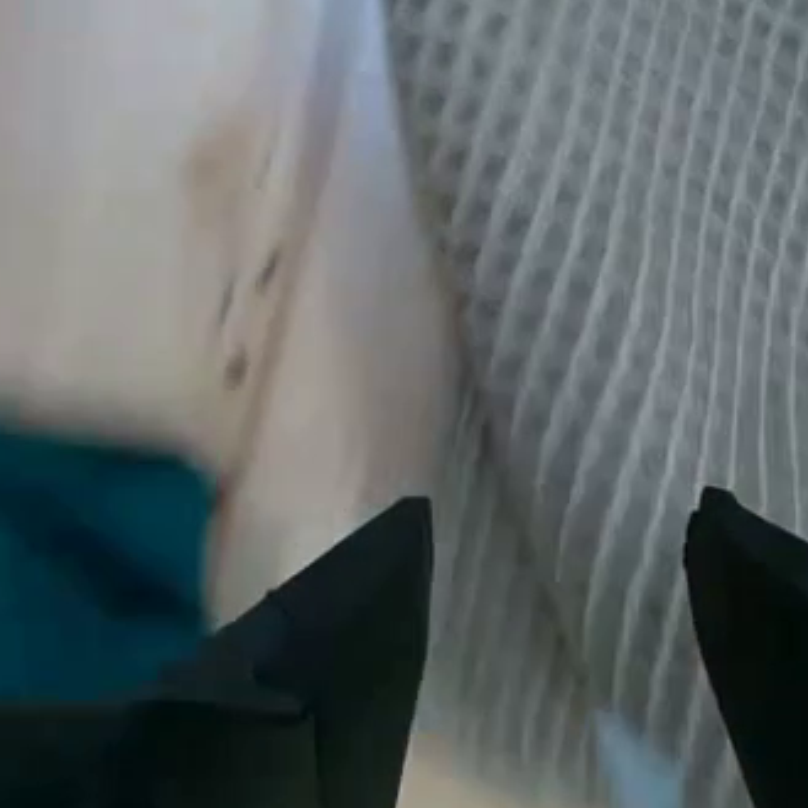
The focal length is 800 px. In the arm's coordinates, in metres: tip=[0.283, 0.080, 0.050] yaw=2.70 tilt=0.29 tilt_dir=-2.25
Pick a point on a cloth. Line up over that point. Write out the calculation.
Cloth: at (789, 165)
Going straight down, the gripper lands at: (523, 464)
Offset right in the picture ≈ 0.059 m
Offset up in the picture ≈ 0.063 m
Picture right, in the arm's axes = (cos(yaw), sin(yaw)) = (cos(2.70), sin(2.70)) = (-0.904, 0.427)
Picture up, in the arm's axes = (-sin(yaw), cos(yaw)) = (-0.427, -0.904)
Move = offset right * picture right + offset up * picture up = 0.059 * (-0.904, 0.427) + 0.063 * (-0.427, -0.904) = (-0.080, -0.032) m
New position = tip + move = (0.283, 0.080) + (-0.080, -0.032) = (0.203, 0.048) m
Distance to move = sqrt((-0.080)^2 + (-0.032)^2) = 0.086 m
Lined up already (within 0.02 m)? 0.086 >= 0.02, so no
